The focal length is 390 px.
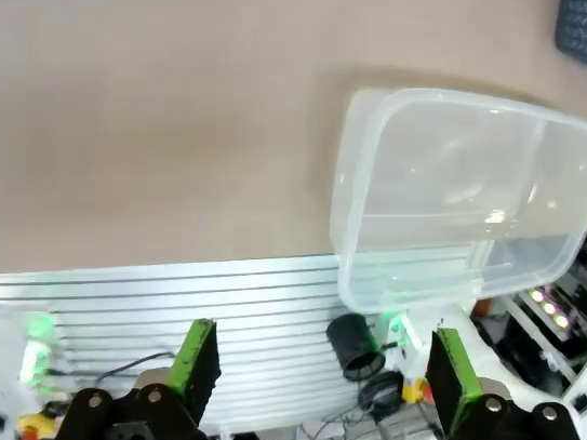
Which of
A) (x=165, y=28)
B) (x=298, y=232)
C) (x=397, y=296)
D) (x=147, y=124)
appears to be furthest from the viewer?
(x=298, y=232)

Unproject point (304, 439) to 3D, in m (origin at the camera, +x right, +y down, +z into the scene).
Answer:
(0.025, 0.553, 0.884)

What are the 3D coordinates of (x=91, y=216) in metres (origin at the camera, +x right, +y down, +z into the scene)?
(-0.197, -0.005, 0.348)

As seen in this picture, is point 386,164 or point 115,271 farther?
point 115,271

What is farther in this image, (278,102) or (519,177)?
(519,177)

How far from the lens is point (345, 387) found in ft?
2.749

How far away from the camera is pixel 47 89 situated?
281mm

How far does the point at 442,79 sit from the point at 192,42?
24.6 centimetres

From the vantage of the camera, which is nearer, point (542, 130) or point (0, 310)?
point (542, 130)

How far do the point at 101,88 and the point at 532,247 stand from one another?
0.554 metres

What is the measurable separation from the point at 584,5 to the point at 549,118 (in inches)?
6.47

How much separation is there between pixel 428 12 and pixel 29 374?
0.739 metres

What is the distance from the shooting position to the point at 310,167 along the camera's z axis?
382mm

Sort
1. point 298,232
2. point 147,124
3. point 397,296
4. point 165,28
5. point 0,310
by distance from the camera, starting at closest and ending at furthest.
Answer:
point 165,28, point 147,124, point 397,296, point 298,232, point 0,310

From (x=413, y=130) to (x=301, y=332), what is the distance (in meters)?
0.454

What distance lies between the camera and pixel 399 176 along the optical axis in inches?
16.20

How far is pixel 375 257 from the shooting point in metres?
0.456

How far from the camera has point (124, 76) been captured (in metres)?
0.296

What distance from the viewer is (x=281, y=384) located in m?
0.773

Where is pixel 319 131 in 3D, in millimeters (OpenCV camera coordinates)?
(24, -84, 366)

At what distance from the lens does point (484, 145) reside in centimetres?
41.8

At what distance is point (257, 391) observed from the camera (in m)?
0.768

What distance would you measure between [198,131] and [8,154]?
0.187 m
